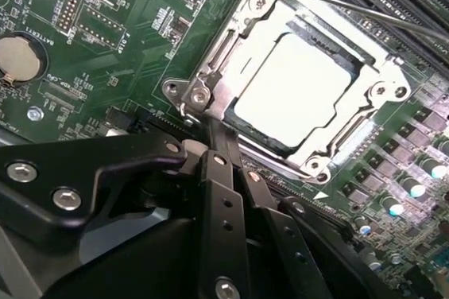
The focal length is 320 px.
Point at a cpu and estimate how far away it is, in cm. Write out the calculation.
Location: (302, 85)
Endpoints: (267, 134), (323, 53)
Span in the image = √((323 − 267)² + (134 − 53)²) = 98 px
True span ≈ 4.4 cm
Depth = focal length × true span ÷ span in the image = 320 × 4.4 ÷ 98 = 14.4 cm
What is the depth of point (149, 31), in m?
0.141
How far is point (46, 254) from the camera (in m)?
0.068
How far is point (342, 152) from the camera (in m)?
0.168
